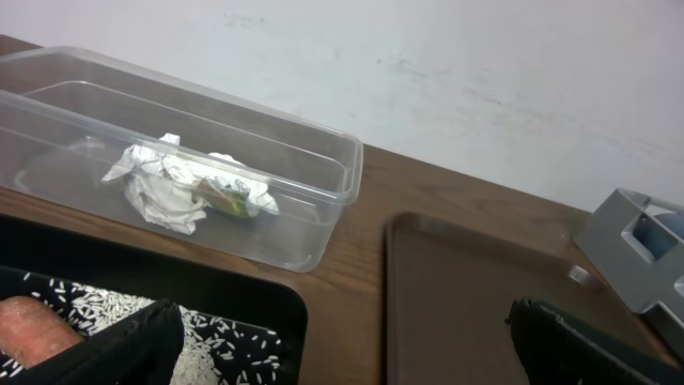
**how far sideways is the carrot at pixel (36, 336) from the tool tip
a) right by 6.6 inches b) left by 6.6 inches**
b

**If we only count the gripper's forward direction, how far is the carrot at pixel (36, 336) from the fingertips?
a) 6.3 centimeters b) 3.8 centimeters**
a

